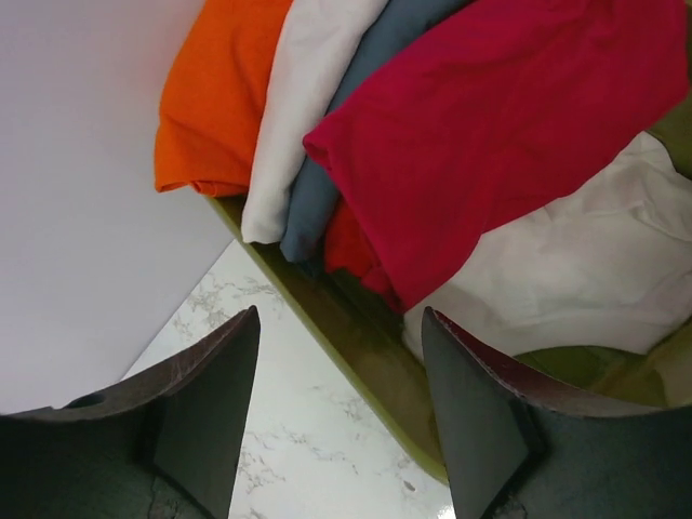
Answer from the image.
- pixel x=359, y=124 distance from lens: 0.248 m
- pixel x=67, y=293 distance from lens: 0.431 m
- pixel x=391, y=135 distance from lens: 0.250 m
